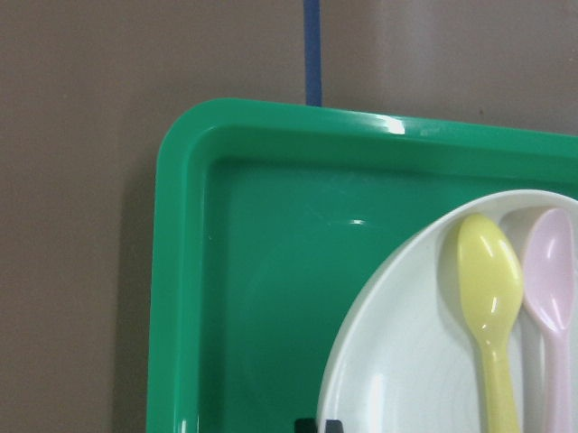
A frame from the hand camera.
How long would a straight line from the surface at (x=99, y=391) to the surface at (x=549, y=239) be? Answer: Going straight from the surface at (x=99, y=391) to the surface at (x=549, y=239) covers 224mm.
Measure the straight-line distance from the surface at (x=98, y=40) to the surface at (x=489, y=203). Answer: Measured point to point, the surface at (x=98, y=40) and the surface at (x=489, y=203) are 210mm apart.
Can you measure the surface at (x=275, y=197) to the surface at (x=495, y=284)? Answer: Measured point to point, the surface at (x=275, y=197) and the surface at (x=495, y=284) are 122mm apart.
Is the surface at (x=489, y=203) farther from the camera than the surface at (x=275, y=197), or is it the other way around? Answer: Between the surface at (x=489, y=203) and the surface at (x=275, y=197), the one lying at greater depth is the surface at (x=275, y=197).
